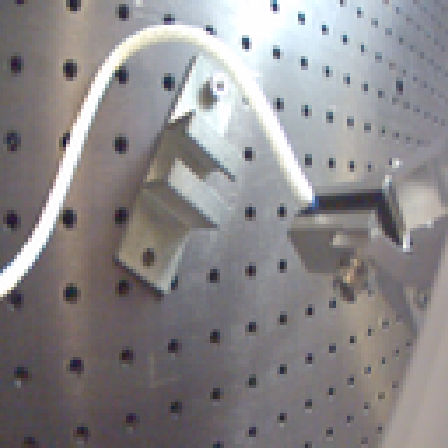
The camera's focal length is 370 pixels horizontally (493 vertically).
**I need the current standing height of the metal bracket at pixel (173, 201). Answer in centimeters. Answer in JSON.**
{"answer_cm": 2.8}

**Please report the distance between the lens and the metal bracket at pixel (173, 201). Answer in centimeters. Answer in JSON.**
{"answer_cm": 15.9}

